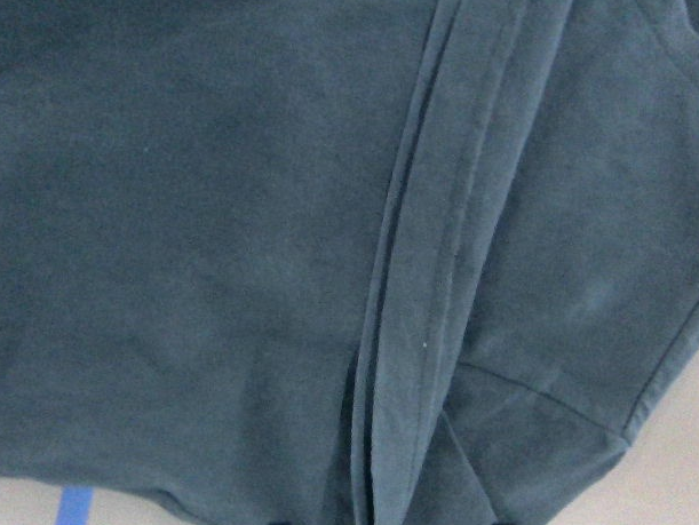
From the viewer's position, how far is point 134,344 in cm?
16.5

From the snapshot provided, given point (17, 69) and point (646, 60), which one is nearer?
point (17, 69)

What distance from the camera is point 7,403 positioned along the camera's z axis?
15.9 centimetres

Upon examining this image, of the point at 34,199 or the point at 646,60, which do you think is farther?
the point at 646,60

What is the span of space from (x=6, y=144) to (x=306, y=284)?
9.9 cm

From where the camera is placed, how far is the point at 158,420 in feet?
0.55

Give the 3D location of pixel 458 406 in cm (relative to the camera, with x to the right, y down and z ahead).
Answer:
(3.8, 5.1, 18.8)

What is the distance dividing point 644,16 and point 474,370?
13.6 cm

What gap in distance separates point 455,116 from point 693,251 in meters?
0.10

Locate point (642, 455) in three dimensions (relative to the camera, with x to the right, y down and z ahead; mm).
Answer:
(112, 74, 203)

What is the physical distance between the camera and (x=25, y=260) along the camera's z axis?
159mm

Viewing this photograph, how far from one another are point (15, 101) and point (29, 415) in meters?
0.10

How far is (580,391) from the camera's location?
192 mm

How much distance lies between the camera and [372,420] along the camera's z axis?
0.578 ft

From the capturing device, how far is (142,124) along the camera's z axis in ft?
0.54

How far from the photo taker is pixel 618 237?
7.43 inches

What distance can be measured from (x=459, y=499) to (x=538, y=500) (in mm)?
31

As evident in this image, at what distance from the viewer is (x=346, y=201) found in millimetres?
174

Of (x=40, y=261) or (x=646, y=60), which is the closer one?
(x=40, y=261)

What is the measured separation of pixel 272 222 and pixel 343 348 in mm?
48

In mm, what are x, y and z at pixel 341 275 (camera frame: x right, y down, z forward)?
(-3, 4, 175)
